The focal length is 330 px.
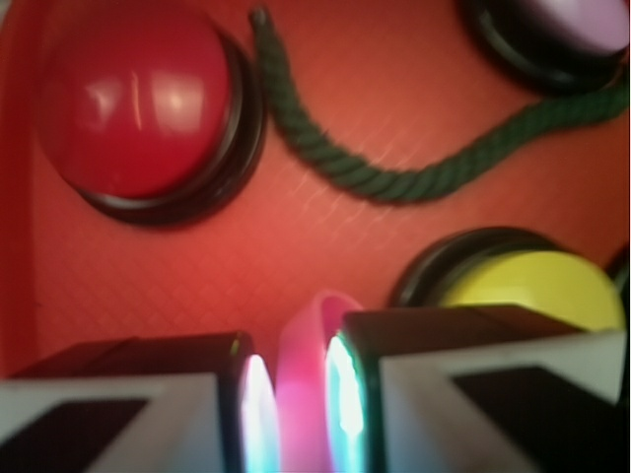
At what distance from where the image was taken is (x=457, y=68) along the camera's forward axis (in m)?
0.131

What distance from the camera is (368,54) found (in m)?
0.131

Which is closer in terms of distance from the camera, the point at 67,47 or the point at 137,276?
the point at 67,47

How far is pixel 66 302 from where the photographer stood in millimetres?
133

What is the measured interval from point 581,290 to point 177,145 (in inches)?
5.33

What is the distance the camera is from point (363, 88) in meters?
0.131

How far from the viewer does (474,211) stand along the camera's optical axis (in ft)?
0.424

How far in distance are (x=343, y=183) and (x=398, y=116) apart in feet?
0.126

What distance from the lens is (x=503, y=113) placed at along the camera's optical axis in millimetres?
130

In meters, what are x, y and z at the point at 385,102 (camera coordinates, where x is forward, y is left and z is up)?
(0.131, -0.035, 0.056)

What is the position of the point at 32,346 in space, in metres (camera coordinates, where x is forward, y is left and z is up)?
(0.130, 0.116, -0.045)

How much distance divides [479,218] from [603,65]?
8.1cm

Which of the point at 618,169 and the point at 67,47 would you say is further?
the point at 618,169

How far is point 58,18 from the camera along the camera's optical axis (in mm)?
135

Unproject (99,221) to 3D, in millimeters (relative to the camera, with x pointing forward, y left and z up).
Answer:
(133, 84, 8)

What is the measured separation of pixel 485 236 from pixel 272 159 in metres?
0.086

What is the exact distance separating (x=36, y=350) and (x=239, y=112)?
133 millimetres

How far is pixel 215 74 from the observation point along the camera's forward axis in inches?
3.86

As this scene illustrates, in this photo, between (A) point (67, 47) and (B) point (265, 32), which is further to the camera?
(B) point (265, 32)

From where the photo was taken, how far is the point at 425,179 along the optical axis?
119 millimetres

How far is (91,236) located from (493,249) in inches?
6.09
